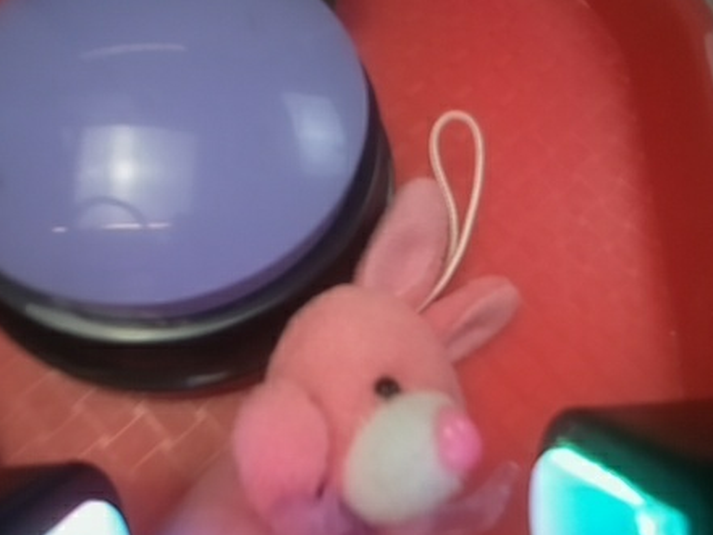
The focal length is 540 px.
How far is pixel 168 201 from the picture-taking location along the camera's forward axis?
0.079 meters

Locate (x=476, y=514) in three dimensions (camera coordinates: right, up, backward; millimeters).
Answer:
(21, -44, -92)

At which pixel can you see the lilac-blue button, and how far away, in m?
[152,130], 0.081 m

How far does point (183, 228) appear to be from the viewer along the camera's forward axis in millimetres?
78

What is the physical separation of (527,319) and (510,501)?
0.126 feet

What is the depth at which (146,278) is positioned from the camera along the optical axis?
75 millimetres

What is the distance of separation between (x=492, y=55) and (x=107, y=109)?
0.324ft

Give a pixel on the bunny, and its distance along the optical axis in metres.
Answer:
(364,445), 0.069 metres

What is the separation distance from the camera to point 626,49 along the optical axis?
0.472 ft

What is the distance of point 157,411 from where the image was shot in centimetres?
10.0

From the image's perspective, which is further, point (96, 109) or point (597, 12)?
point (597, 12)

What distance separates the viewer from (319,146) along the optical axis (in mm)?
86

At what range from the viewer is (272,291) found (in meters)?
0.084

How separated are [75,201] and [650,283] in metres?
0.119

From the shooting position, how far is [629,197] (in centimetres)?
13.0

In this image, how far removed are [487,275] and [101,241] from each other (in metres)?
0.079

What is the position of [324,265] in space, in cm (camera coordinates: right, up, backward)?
(-0.5, 0.0, -8.8)

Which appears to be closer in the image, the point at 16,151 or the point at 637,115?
the point at 16,151

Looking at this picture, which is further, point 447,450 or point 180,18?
point 180,18
